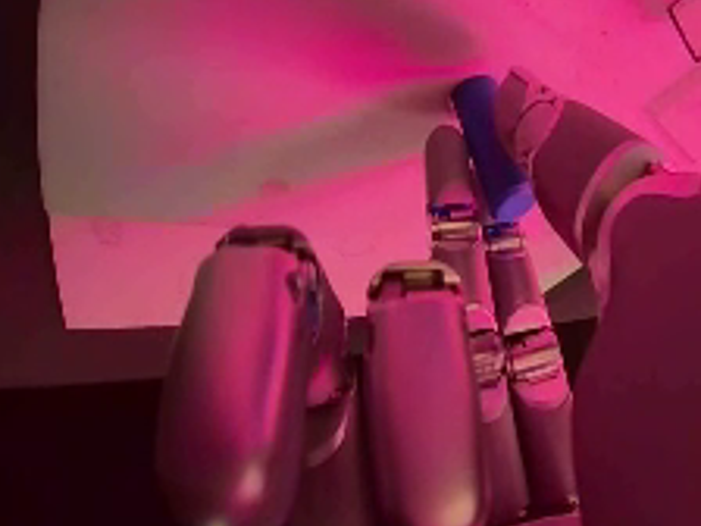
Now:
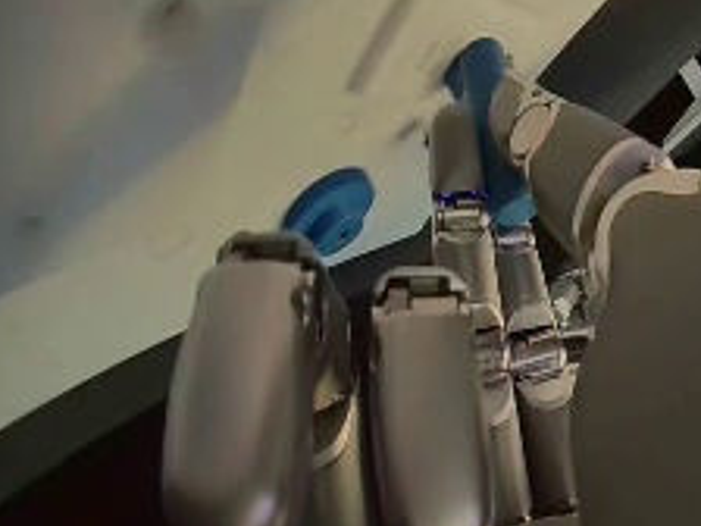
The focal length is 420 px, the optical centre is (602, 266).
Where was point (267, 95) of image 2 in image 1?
hidden
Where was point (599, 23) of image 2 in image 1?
out of view
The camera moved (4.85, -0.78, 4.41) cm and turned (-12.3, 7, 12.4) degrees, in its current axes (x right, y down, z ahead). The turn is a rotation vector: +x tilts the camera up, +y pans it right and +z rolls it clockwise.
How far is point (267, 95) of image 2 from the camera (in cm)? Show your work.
Match in image 1: hidden, so can't triangulate
Depth by eye: about 13.3 cm
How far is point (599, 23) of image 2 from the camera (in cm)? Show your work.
Match in image 1: out of view, so can't triangulate
Depth by eye: about 32.3 cm
